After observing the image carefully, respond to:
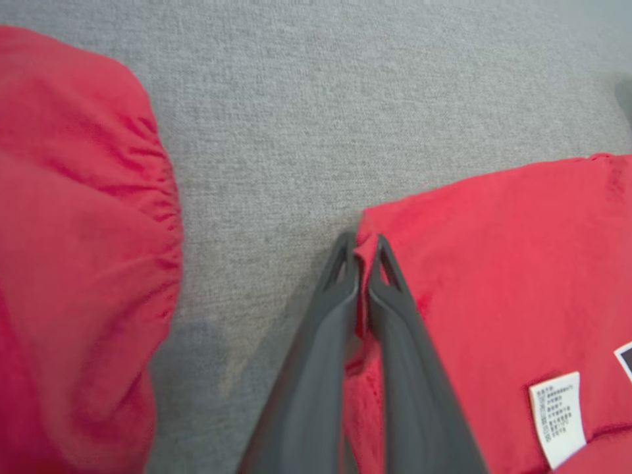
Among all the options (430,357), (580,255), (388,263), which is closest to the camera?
(430,357)

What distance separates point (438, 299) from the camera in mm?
117

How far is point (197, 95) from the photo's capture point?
0.373 feet

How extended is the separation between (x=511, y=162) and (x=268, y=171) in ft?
0.393

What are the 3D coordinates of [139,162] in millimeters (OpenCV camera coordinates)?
(-43, -18, 81)

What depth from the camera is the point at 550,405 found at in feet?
0.368

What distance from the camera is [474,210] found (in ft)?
0.432

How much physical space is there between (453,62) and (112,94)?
154 mm

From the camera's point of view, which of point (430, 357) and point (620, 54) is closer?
point (430, 357)

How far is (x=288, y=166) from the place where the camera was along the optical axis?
0.381 ft

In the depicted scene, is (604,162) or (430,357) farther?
(604,162)

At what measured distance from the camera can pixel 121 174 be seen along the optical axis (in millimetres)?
80

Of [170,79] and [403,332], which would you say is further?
[170,79]

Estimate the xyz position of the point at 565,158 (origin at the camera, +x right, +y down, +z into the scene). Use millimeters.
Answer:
(139, -44, 162)

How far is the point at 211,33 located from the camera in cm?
12.4

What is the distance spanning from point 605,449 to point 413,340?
4.61 inches

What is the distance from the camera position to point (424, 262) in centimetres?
11.9

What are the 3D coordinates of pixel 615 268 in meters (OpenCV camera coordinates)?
(0.147, 0.016, 0.141)

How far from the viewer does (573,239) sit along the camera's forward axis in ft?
0.461

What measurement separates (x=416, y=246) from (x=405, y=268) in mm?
10

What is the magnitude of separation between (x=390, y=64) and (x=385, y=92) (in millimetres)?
17

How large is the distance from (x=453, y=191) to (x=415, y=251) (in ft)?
0.113

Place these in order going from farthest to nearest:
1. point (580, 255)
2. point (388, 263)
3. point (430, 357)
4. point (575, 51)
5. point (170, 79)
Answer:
point (575, 51) → point (580, 255) → point (170, 79) → point (388, 263) → point (430, 357)
